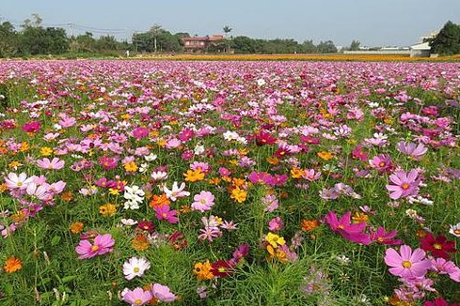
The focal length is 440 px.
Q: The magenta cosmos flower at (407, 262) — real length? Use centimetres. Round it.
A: close to 8 centimetres
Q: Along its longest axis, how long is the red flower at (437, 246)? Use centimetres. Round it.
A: Estimated 6 centimetres.
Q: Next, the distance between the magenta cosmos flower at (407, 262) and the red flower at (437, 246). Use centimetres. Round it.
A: Around 7 centimetres, point to point.
